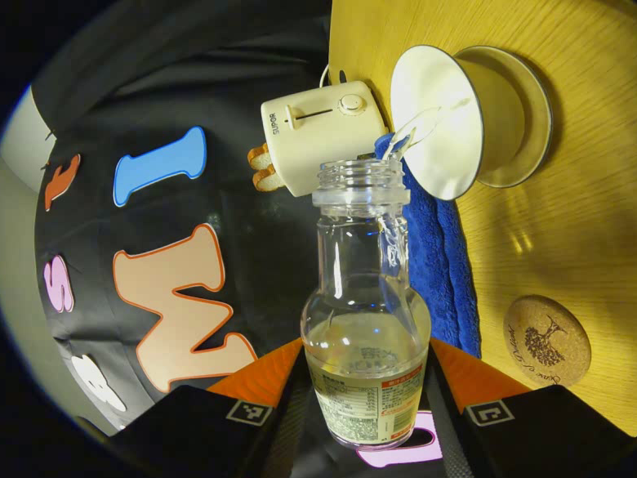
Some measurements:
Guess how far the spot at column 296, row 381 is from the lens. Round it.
10 cm
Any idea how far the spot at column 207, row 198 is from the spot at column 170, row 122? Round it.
30 cm
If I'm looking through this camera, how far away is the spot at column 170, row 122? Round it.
55 cm
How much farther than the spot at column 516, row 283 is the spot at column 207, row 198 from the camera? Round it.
37 cm
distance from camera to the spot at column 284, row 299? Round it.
49 cm
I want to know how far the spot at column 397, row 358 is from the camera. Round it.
9 cm
